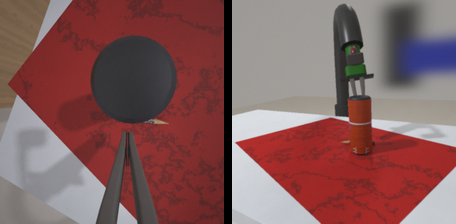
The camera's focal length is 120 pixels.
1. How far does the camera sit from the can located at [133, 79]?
In camera coordinates, the can located at [133, 79] has a depth of 6.7 cm.
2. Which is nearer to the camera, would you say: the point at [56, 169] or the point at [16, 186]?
Depth-wise, of the point at [56, 169] and the point at [16, 186], the nearer is the point at [56, 169].
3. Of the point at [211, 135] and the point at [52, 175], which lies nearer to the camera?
Between the point at [211, 135] and the point at [52, 175], the one closer to the camera is the point at [211, 135].
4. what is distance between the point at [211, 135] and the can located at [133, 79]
The 3D distance between the point at [211, 135] and the can located at [133, 79] comes to 19.4 cm.
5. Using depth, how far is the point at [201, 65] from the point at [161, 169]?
The point at [201, 65] and the point at [161, 169] sit about 18.5 cm from each other.
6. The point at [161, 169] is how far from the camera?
From the lens, the point at [161, 169] is about 20.0 cm away.
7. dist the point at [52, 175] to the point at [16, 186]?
The actual distance between the point at [52, 175] and the point at [16, 186] is close to 124.3 cm.
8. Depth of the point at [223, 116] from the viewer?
In this image, the depth of the point at [223, 116] is roughly 16.8 cm.
